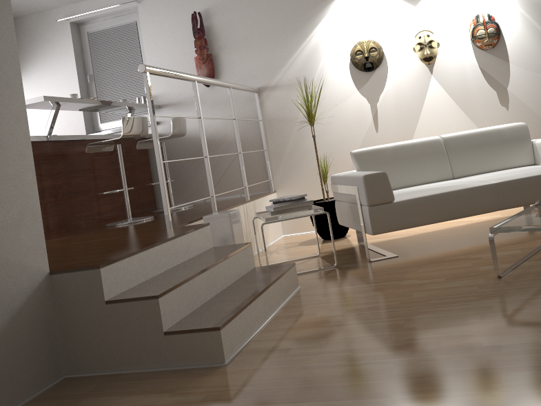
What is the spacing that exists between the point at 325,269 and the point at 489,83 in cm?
254

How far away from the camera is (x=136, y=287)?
9.33 feet

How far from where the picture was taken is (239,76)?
6.00 m

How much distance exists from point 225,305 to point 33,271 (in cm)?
84

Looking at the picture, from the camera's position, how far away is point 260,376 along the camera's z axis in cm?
231

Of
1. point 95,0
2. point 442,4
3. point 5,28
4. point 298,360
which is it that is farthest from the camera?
point 95,0

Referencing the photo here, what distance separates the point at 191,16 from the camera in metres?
6.00

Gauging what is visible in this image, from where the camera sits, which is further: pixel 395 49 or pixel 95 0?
pixel 95 0

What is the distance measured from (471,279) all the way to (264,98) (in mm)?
3326

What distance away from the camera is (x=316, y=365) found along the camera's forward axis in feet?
7.60

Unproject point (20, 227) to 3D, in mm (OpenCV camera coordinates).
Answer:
(-1033, 95, 2555)

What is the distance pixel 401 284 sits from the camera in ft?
10.8

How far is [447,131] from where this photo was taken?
5483 mm

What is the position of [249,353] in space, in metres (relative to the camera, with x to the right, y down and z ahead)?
(-0.09, 0.61, 2.59)

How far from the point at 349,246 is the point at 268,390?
2.72 meters

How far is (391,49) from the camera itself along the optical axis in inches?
218

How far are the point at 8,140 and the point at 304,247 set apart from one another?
118 inches

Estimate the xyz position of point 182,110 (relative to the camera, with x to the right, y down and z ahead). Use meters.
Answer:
(-0.92, -0.96, 6.22)

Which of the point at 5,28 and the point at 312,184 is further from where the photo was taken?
the point at 312,184

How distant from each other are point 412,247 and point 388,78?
195cm

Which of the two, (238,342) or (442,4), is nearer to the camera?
(238,342)

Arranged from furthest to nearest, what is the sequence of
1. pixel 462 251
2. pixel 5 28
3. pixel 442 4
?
pixel 442 4, pixel 462 251, pixel 5 28

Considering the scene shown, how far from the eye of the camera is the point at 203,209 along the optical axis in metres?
5.03
